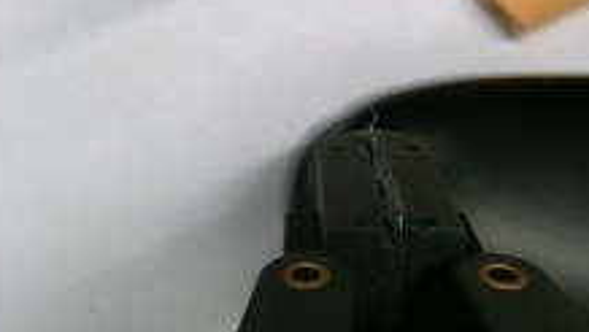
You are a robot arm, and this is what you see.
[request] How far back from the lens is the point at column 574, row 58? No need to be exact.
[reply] 20 cm
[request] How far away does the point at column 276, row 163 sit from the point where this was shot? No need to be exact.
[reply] 19 cm
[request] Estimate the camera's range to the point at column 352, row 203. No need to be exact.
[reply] 8 cm
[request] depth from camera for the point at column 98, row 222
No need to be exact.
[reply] 18 cm
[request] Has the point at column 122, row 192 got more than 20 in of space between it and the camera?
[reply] no
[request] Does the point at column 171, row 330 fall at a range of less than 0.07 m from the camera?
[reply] no
